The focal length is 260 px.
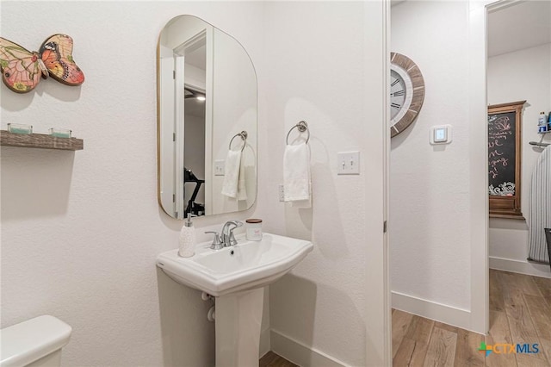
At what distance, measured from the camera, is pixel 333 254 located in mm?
1415

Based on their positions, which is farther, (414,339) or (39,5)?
(414,339)

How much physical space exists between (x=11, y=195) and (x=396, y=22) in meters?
2.70

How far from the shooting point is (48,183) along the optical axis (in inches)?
34.5

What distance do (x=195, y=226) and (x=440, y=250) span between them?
183cm

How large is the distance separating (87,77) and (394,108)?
2136 mm

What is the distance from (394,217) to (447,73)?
1.18m

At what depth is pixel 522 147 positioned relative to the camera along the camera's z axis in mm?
2895

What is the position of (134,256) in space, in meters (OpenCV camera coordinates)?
(-0.60, 0.31, 1.09)

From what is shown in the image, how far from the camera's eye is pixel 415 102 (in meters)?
2.08

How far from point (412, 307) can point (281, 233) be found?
1.37 m

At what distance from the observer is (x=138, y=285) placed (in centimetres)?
110

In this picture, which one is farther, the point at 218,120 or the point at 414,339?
the point at 414,339

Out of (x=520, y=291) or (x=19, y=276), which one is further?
(x=520, y=291)

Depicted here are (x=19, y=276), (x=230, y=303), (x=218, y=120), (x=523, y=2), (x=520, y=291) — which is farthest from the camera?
(x=520, y=291)

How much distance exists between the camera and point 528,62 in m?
2.88

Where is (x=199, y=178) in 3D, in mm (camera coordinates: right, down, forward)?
(-401, -25, 1348)

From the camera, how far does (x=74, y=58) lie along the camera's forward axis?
93 cm

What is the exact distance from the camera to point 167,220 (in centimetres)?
121

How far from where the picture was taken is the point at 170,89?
3.96 feet

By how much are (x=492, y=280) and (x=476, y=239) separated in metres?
1.48

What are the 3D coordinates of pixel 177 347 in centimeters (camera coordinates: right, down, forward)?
(-47, 80, 124)

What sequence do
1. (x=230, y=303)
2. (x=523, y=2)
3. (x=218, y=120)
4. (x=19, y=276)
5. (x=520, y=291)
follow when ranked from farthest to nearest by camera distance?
1. (x=520, y=291)
2. (x=523, y=2)
3. (x=218, y=120)
4. (x=230, y=303)
5. (x=19, y=276)
